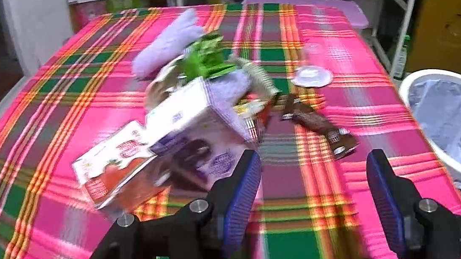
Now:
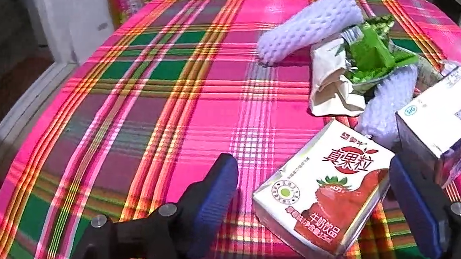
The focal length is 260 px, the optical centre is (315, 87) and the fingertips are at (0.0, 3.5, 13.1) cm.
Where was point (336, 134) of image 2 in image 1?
[129, 131]
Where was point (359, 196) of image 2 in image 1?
[123, 173]
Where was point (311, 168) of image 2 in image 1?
[106, 152]
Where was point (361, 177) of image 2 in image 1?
[129, 160]
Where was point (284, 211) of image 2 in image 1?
[83, 176]
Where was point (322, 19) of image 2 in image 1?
[169, 39]
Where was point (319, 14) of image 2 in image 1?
[168, 36]
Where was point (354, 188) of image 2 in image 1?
[122, 167]
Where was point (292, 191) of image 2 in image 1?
[90, 165]
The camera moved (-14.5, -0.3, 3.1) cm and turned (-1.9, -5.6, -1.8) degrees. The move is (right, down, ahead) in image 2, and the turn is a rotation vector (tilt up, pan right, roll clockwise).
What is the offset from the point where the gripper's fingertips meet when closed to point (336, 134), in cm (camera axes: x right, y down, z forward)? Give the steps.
Same point in image 1: (129, 131)
Lens distortion: too large to triangulate
Depth ≈ 15.1 cm
Right of the camera = (x - centre x) × depth / focal length = (336 - 315) × 15.1 / 260 = 1.2 cm
Down from the camera = (y - centre y) × depth / focal length = (134 - 87) × 15.1 / 260 = 2.7 cm
From the fingertips = (right, down, depth) - fingertips = (1.2, 2.7, 15.1) - (0.0, 3.5, 13.1) = (1.2, -0.8, 2.0) cm
Between the fingers? no
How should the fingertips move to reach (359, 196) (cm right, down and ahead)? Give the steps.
Same point in image 1: (123, 173)
Lens distortion: too large to triangulate
Depth ≈ 12.1 cm
Right of the camera ≈ 2.2 cm
Down from the camera ≈ 5.5 cm
From the fingertips = (right, down, depth) - fingertips = (2.2, 5.5, 12.1) - (0.0, 3.5, 13.1) = (2.2, 2.0, -1.0) cm
Between the fingers? maybe
